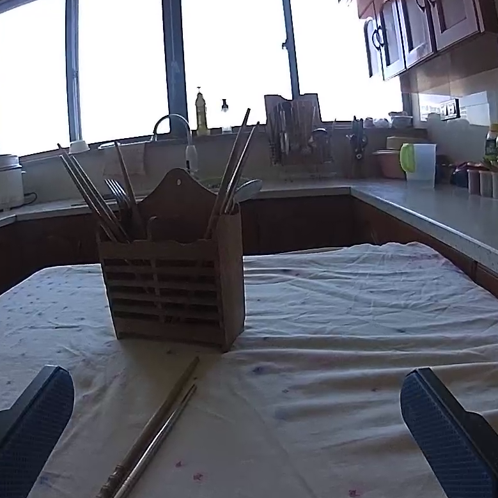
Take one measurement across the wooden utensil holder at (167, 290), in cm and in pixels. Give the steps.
Actual size ≈ 15.4 cm
Edges: (108, 302), (243, 279)
Size in the image = √((243 - 108)² + (302 - 279)²) = 137 px
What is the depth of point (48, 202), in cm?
188.6
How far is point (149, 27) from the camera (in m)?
2.000
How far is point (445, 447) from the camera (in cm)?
7.6
